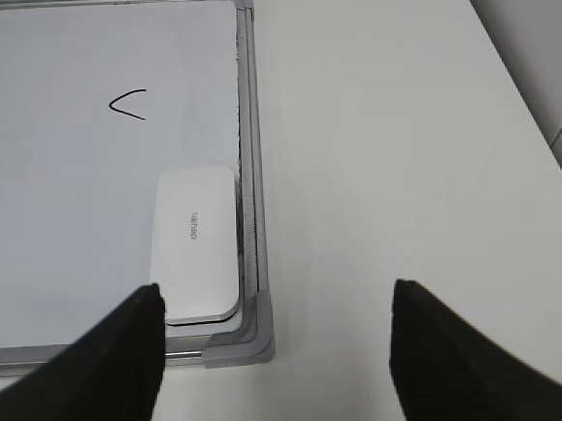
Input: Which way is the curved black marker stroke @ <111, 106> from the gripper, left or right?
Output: left
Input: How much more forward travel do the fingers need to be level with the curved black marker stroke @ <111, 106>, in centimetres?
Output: around 37.8 centimetres
